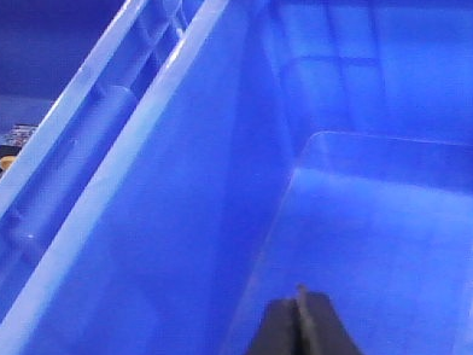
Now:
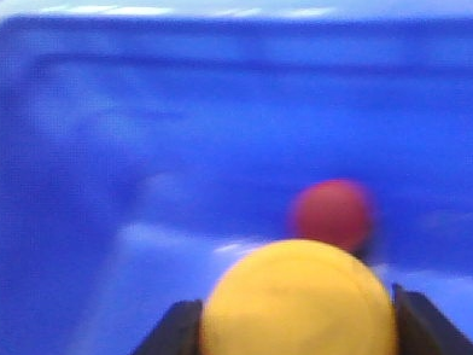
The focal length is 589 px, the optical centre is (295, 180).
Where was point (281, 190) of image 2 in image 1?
[435, 146]
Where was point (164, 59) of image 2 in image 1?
out of view
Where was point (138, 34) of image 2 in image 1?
out of view
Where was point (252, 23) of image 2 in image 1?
out of view
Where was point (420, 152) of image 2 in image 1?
out of view
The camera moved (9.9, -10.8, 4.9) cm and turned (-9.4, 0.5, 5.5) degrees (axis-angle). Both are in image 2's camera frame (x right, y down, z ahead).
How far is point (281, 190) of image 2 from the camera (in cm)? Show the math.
Match in image 1: (435, 146)
Lens distortion: small
With the camera's turn undone = (435, 146) rotated by (9.4, -0.5, -5.5) degrees = (424, 34)
Parallax in y = 34 - 190 = -156 px
Pixels from centre = 34 - 180 = -146 px
Depth = (focal length × move down - pixels from centre × move ahead) / parallax = (589 × (-10.8) - (-146) × 4.9) / (-156) = (-6361.2 - (-715.4)) / (-156) = -5645.8 / (-156) = 36.2 cm
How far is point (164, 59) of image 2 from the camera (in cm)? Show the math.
Match in image 1: out of view, so can't triangulate
Estimated depth ≈ 26.8 cm
